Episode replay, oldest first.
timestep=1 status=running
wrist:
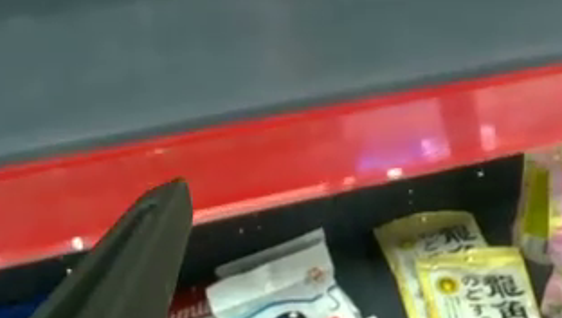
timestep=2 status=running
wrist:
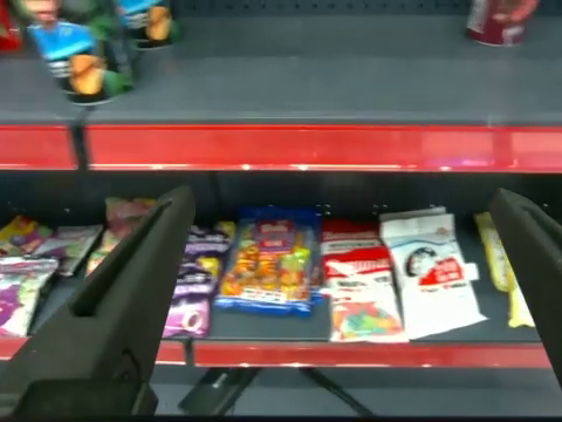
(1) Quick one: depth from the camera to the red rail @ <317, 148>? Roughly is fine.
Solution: 0.34 meters
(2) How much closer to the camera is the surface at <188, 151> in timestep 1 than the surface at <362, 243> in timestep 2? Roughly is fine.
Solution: 0.45 meters
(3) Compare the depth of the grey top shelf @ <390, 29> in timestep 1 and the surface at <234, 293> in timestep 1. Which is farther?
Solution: the surface at <234, 293> in timestep 1
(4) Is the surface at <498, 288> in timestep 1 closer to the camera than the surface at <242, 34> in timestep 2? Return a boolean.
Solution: false
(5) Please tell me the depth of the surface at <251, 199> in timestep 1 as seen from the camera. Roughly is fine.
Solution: 0.28 meters
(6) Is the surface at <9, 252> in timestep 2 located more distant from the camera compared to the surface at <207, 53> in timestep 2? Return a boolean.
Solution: true
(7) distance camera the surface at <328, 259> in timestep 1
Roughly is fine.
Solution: 0.68 meters
